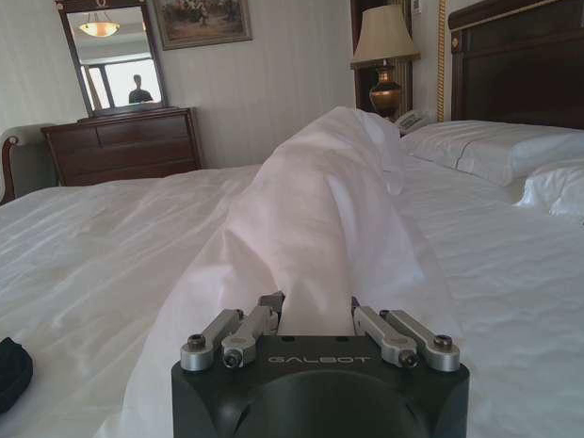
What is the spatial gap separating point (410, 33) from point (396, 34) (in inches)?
11.28

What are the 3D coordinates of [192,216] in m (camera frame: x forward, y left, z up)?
(1.018, 0.275, 0.008)

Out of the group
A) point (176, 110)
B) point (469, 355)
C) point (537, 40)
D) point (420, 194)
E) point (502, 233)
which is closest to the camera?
point (469, 355)

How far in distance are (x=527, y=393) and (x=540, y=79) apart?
139.9 centimetres

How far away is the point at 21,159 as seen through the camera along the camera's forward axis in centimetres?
271.7

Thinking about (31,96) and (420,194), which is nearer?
(420,194)

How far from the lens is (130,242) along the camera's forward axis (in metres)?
0.87

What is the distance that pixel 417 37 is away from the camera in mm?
2268

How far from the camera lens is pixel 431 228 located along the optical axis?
847 mm

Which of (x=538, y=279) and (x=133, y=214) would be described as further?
(x=133, y=214)

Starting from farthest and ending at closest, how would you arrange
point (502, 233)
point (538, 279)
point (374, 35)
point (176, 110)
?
point (176, 110)
point (374, 35)
point (502, 233)
point (538, 279)

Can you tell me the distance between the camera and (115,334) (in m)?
0.55

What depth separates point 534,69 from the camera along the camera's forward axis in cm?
140.3

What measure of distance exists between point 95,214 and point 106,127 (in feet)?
6.81

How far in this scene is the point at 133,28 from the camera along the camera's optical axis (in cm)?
307.7

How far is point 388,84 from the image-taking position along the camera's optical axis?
2.30m

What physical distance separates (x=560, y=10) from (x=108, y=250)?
1.61 m

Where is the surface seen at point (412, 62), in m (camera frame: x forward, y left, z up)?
(2.385, -0.779, 1.015)

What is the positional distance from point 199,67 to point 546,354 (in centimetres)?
342.0

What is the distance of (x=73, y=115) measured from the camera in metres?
3.23

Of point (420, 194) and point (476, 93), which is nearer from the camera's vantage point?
point (420, 194)

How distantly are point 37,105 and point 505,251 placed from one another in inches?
147.58

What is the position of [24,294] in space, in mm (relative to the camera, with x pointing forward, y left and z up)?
(674, 497, -140)
